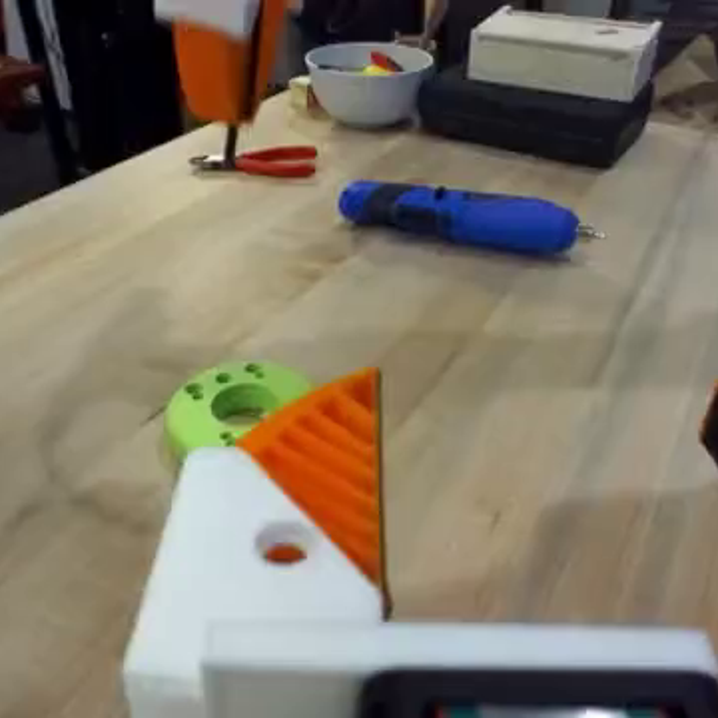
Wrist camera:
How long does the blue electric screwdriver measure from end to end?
Around 23.4 cm

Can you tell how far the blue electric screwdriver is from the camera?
Around 59.0 cm

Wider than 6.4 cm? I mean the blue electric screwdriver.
No

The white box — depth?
Around 78.6 cm

